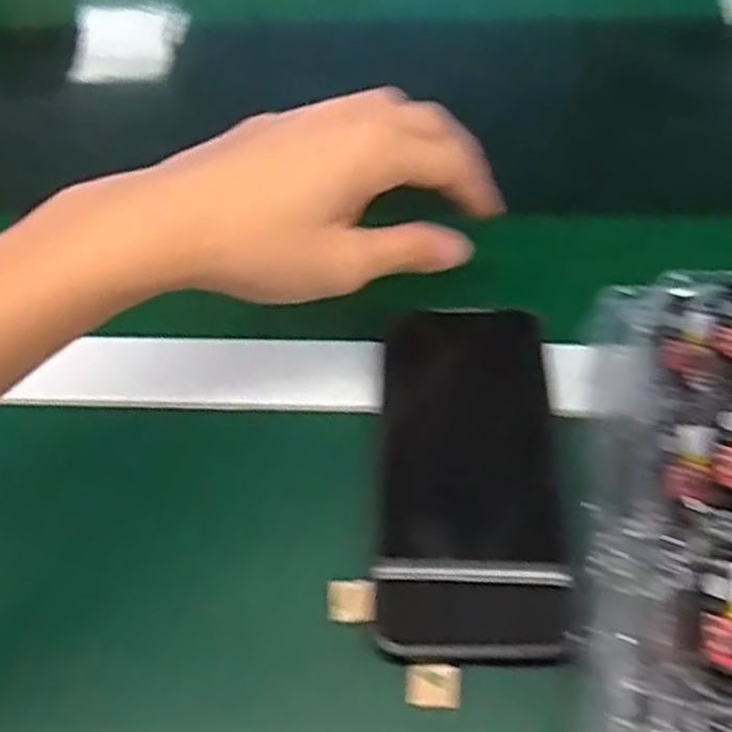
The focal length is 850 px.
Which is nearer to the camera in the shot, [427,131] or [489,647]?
[489,647]

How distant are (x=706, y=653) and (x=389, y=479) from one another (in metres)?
0.15

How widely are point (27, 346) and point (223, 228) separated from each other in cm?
7.7

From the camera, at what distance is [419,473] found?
1.199ft

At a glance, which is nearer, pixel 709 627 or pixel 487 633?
pixel 709 627

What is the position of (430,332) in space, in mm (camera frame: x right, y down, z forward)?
(31, -16, 405)

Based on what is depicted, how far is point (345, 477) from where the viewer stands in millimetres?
386

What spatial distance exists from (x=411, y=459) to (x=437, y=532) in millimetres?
36

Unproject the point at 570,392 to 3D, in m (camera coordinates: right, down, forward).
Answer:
(0.092, 0.012, 0.380)

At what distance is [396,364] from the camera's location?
1.308 feet

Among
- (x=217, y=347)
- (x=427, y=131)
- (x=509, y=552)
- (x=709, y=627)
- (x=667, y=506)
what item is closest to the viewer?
(x=709, y=627)

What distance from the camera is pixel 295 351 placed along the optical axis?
0.43 meters

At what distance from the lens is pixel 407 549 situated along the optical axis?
34.5cm

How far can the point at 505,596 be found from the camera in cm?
32.5

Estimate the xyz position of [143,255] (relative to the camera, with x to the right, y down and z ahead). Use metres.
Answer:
(-0.077, -0.038, 0.294)

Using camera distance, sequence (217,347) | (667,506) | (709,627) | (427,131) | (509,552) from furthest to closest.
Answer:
(217,347) > (427,131) > (509,552) > (667,506) > (709,627)

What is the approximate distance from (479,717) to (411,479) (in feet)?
0.31

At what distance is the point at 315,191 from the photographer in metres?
0.32

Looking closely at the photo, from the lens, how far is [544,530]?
341mm

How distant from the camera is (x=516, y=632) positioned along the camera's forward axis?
0.32m

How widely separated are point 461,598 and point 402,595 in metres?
0.02

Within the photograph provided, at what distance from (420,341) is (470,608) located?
128mm

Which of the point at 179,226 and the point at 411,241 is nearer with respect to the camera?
the point at 179,226
